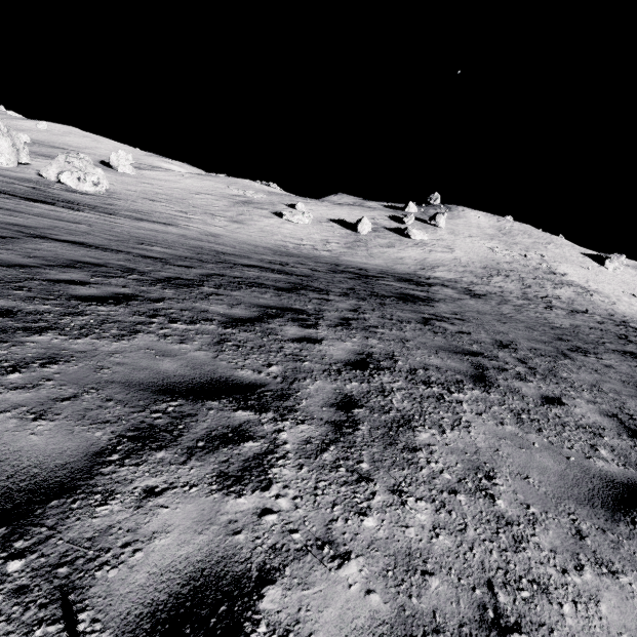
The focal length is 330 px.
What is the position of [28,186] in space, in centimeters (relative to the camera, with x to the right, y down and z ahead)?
(-2045, -931, 2320)

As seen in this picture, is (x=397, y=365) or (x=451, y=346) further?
(x=451, y=346)

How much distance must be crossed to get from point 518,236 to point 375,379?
7418cm

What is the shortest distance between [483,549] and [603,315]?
33.1m

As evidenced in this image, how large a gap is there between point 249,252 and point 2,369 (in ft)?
53.5

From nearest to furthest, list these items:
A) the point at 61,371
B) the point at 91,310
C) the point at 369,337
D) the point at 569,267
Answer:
the point at 61,371 → the point at 91,310 → the point at 369,337 → the point at 569,267

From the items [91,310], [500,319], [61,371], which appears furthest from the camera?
[500,319]

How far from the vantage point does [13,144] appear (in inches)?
1173

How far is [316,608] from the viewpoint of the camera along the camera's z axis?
1.58 metres

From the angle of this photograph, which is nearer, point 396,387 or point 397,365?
point 396,387

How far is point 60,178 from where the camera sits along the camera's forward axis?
27.1 meters

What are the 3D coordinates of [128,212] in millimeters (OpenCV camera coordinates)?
(-13986, -7774, 24254)

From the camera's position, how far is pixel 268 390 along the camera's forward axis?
3483 millimetres

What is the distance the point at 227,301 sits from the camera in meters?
6.73

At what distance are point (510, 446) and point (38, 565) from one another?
3.94 metres

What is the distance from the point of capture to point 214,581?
159 cm

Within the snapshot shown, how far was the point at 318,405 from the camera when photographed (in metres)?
3.41

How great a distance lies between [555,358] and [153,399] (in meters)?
9.69

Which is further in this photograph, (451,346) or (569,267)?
(569,267)

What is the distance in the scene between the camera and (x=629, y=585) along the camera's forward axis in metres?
2.15

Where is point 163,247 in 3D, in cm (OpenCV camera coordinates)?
(-586, -267, 1244)

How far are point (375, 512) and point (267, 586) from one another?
0.89 meters

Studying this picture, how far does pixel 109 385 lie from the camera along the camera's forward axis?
9.52ft
